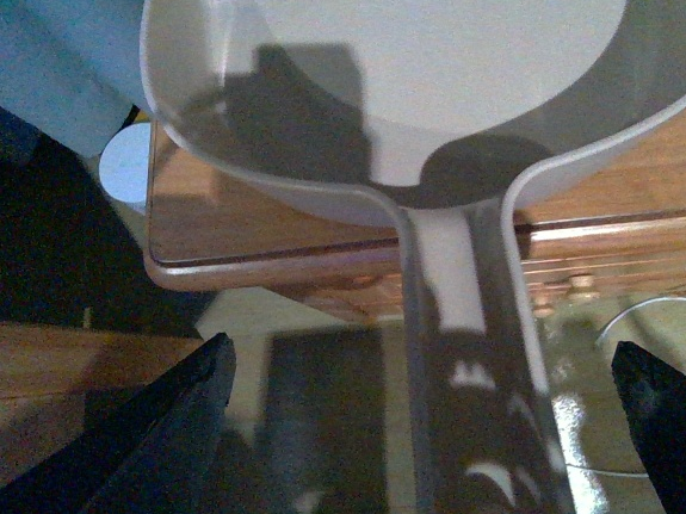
axial distance tip to the dustpan at (x=418, y=57) (centimeters): 15.8
the dustpan at (x=418, y=57) vertical misalignment, end effector frame (centimeters; positive means down): -3.8
